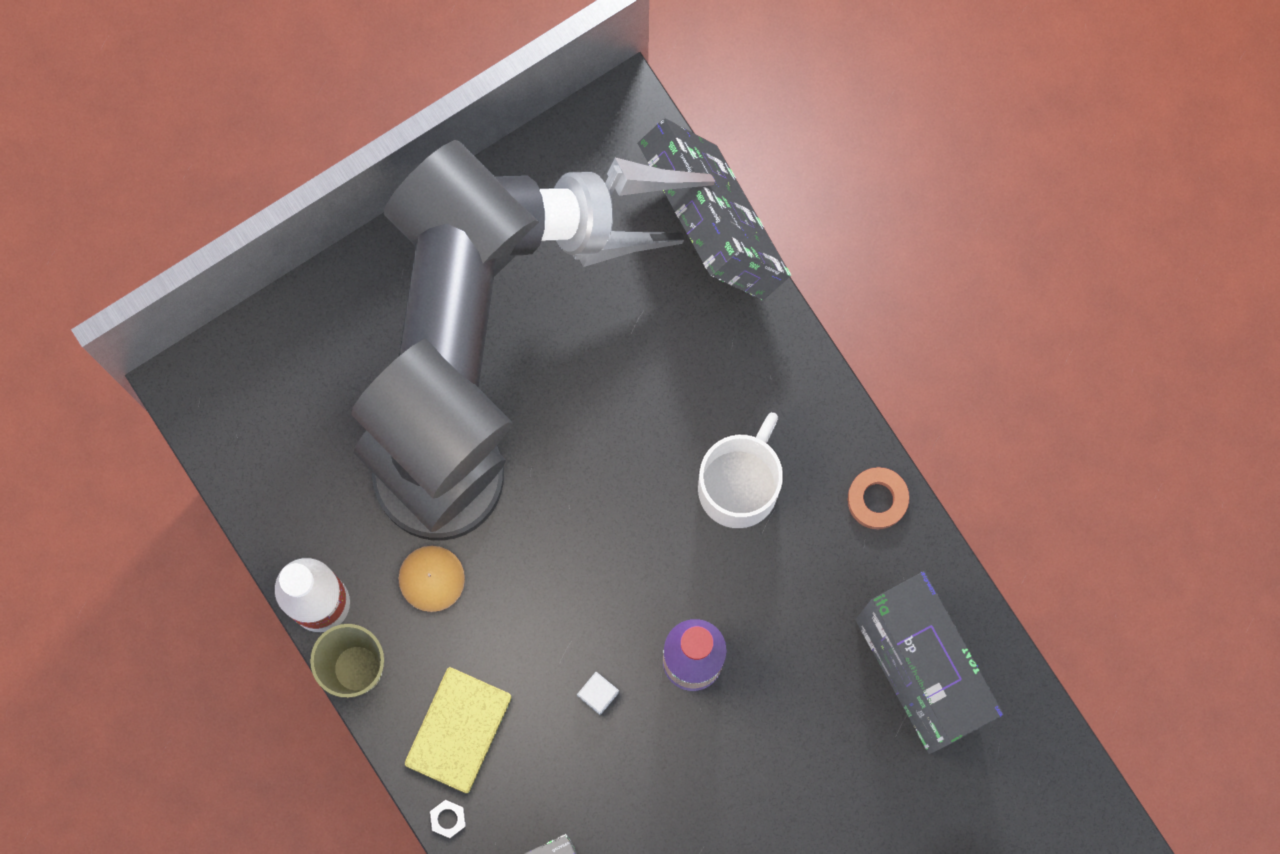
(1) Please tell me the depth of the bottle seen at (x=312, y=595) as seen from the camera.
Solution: It's 298 cm away.
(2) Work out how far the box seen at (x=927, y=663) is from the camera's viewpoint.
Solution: Its depth is about 293 cm.
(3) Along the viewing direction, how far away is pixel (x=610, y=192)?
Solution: The camera is 303 cm from pixel (x=610, y=192).
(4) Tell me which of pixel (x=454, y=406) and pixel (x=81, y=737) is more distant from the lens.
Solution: Pixel (x=81, y=737) is farther.
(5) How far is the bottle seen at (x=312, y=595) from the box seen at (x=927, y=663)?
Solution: I get 58 cm.
